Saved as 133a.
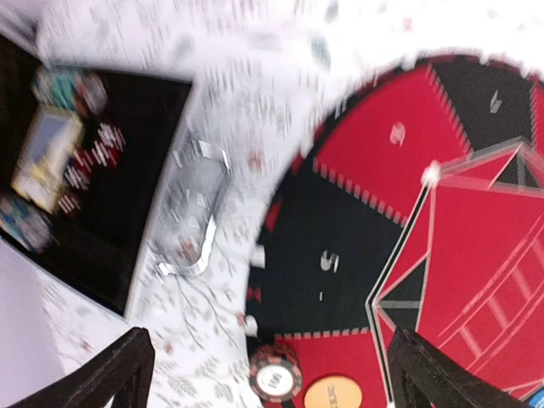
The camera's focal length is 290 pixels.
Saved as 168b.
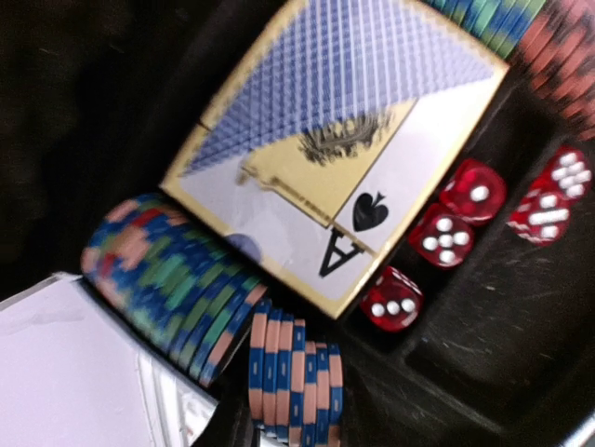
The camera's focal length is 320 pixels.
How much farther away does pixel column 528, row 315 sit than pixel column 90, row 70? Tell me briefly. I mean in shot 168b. 23 mm, approximately.
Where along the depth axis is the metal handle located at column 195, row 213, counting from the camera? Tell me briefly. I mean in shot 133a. 228 mm from the camera.
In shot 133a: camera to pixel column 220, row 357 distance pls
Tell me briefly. I'd say 218 mm.
